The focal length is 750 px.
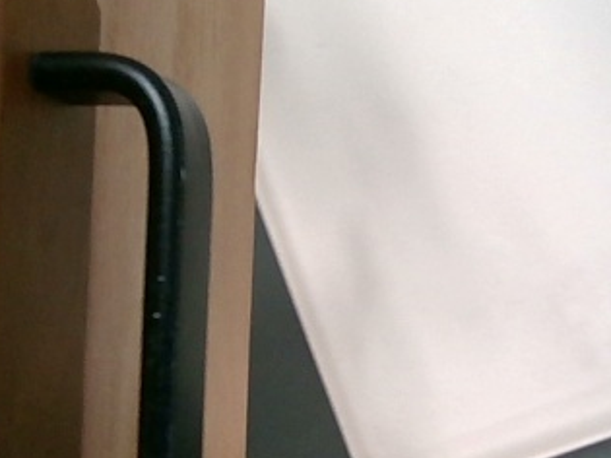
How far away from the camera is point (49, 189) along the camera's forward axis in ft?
0.514

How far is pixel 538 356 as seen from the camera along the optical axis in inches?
14.36

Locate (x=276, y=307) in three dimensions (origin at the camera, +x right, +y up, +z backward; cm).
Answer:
(-1.5, -4.4, -42.0)

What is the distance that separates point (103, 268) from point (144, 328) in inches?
1.43

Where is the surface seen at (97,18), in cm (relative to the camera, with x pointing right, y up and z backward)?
(-4.3, 4.4, -17.4)

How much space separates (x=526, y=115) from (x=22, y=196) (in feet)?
0.945

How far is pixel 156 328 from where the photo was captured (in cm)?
13.8

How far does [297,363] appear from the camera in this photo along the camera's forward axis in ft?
1.352

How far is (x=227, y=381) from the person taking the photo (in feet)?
0.705

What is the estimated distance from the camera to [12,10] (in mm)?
151

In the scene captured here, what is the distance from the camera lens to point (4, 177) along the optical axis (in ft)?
0.480

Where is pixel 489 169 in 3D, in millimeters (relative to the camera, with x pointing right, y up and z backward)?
(95, 31, -384)

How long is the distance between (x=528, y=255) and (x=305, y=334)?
0.128 metres

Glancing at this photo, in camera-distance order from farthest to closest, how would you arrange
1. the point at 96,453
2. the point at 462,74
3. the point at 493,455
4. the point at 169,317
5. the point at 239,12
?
the point at 462,74
the point at 493,455
the point at 239,12
the point at 96,453
the point at 169,317

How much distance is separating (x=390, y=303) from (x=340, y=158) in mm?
84

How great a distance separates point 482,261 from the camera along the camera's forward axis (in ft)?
1.247

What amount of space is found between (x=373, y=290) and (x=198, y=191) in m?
0.261

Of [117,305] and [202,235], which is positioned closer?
[202,235]

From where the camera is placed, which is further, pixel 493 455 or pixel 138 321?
pixel 493 455

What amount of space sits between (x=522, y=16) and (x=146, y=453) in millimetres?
324

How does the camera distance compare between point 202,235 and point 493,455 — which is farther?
point 493,455

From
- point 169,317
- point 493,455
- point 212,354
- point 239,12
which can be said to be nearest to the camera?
point 169,317

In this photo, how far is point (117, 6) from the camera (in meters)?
0.183
